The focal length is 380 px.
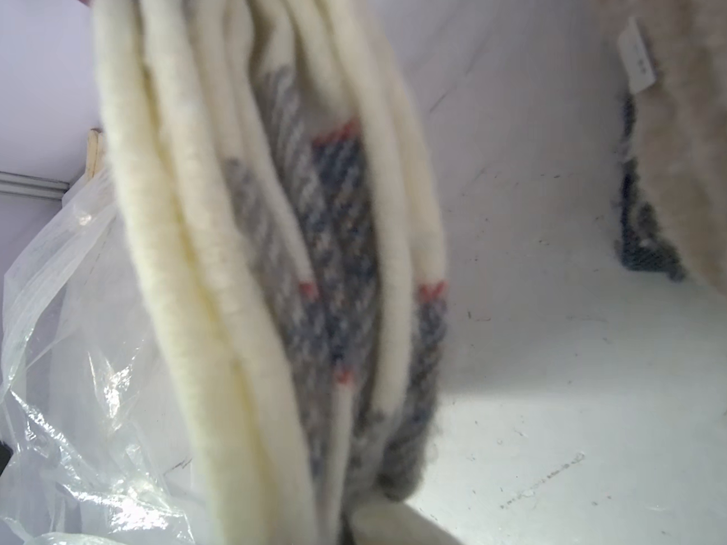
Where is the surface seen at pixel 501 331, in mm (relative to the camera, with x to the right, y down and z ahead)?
(77, 32, 239)

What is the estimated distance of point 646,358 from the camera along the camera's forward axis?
0.207 m

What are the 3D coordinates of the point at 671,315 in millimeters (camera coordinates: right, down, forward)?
(135, 18, 203)

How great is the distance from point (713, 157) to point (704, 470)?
0.449ft

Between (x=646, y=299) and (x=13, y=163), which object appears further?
(x=13, y=163)

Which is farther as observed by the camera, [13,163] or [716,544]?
[13,163]

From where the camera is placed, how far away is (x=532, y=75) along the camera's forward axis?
233 mm

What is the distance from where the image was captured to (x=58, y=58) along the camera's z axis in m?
0.393

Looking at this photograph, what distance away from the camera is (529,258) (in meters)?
0.233

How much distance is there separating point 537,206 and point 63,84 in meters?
0.571

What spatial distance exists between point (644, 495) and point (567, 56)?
0.206 metres

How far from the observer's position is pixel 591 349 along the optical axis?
0.714ft

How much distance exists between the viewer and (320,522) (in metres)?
0.068

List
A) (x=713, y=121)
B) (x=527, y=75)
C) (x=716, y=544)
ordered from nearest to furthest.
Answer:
(x=713, y=121), (x=716, y=544), (x=527, y=75)

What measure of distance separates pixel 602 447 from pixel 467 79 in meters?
0.203

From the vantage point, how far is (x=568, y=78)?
22.4cm

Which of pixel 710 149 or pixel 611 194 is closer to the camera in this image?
pixel 710 149

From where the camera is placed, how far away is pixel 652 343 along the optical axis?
206 mm

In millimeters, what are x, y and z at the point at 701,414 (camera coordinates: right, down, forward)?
(143, 58, 198)

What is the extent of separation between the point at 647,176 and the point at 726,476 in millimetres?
131

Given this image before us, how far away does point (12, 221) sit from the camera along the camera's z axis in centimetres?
60.5

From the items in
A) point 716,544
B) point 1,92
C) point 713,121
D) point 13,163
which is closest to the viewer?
point 713,121

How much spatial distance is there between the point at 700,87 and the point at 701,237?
0.141ft
